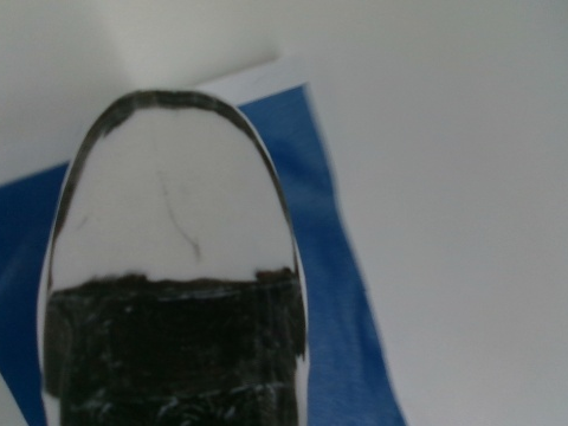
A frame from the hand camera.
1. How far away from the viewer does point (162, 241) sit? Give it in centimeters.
11
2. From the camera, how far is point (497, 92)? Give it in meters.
0.17
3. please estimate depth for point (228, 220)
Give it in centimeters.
13
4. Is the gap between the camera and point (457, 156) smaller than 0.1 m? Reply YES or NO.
NO
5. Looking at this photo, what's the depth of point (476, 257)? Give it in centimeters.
19
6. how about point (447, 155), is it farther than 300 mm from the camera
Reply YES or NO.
NO
